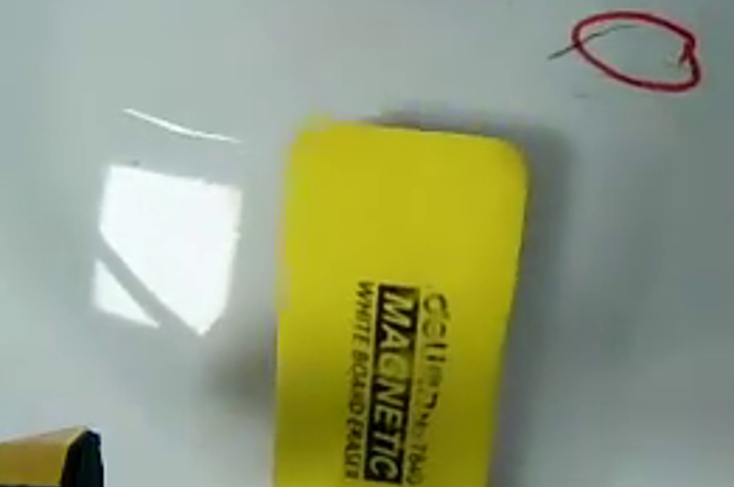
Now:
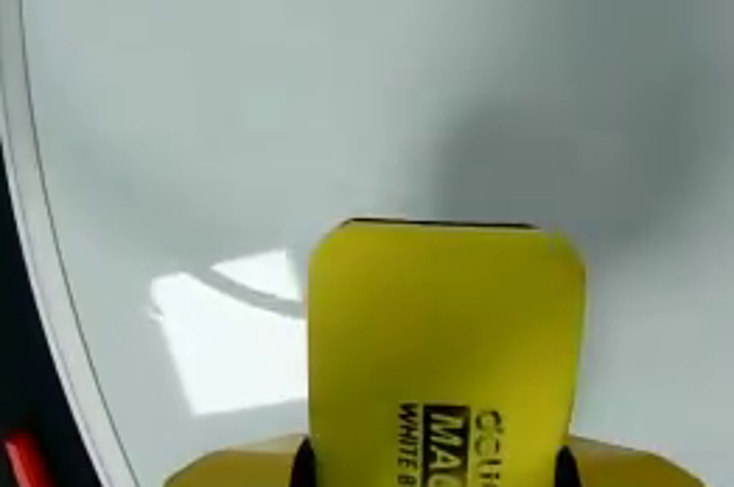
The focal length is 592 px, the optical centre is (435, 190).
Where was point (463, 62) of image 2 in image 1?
out of view
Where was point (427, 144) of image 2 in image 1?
out of view
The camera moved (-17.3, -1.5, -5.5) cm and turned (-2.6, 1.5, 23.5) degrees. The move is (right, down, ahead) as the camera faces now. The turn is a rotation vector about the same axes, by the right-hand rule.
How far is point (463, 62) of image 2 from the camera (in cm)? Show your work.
In image 1: out of view, so can't triangulate
Depth by eye ~ 18.8 cm
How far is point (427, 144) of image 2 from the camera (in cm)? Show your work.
In image 1: out of view, so can't triangulate
Depth by eye ~ 18.9 cm
